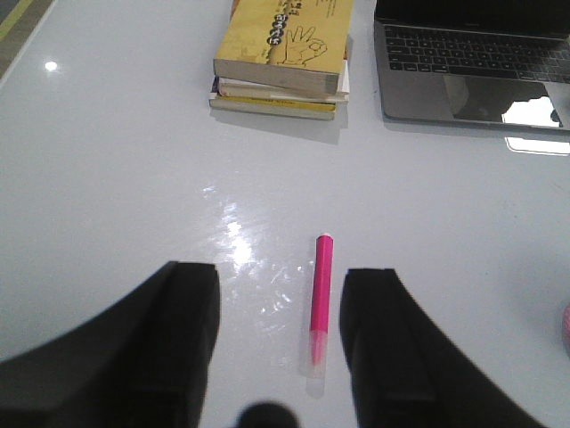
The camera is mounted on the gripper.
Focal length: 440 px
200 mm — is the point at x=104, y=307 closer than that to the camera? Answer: No
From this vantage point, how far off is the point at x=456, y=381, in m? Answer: 0.075 m
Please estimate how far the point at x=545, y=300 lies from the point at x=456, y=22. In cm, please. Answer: 43.2 cm
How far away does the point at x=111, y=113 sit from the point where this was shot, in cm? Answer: 52.1 cm
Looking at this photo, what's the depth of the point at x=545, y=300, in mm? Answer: 409 mm
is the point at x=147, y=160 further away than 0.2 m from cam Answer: Yes
